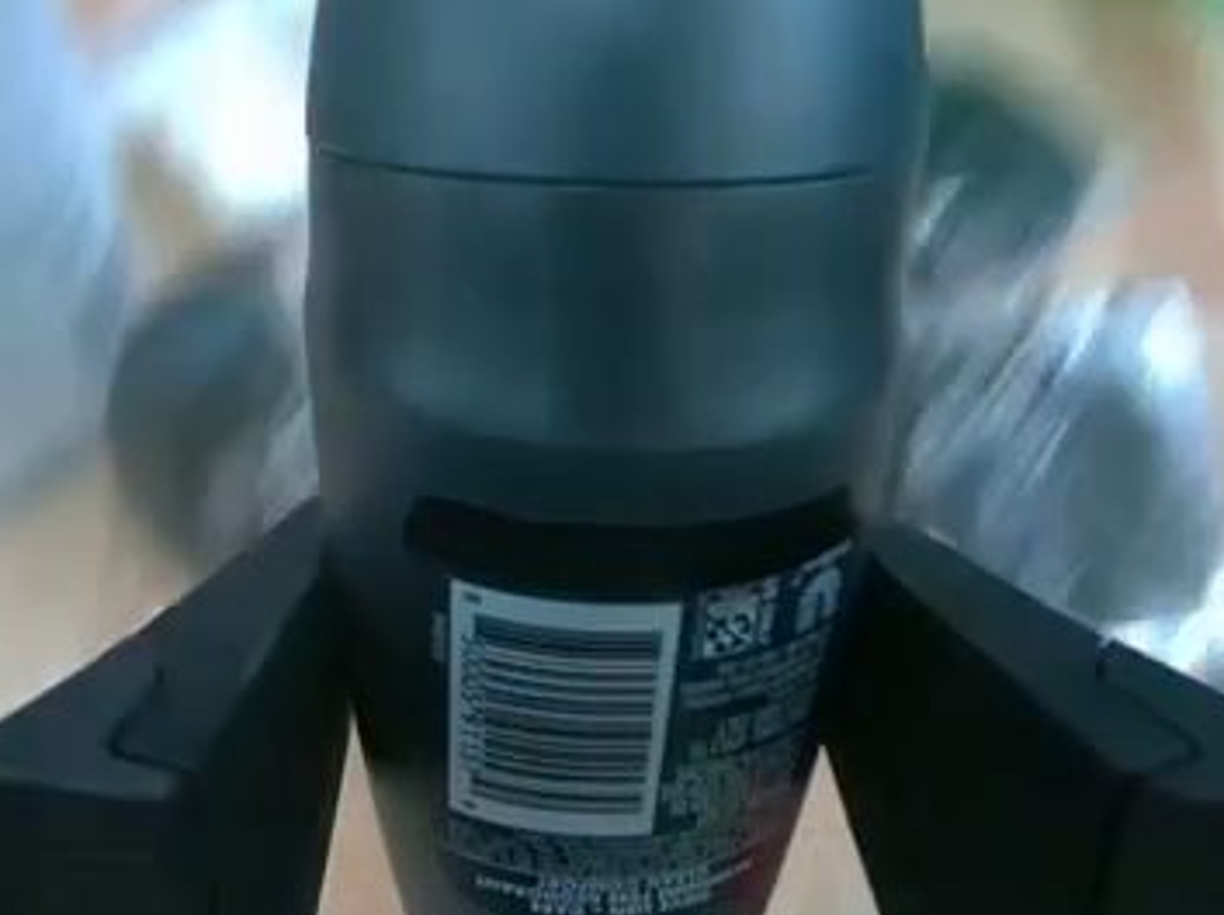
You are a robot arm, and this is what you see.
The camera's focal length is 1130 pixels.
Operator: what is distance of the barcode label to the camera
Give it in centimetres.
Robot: 7.8 cm
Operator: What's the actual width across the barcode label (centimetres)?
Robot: 1.6 cm
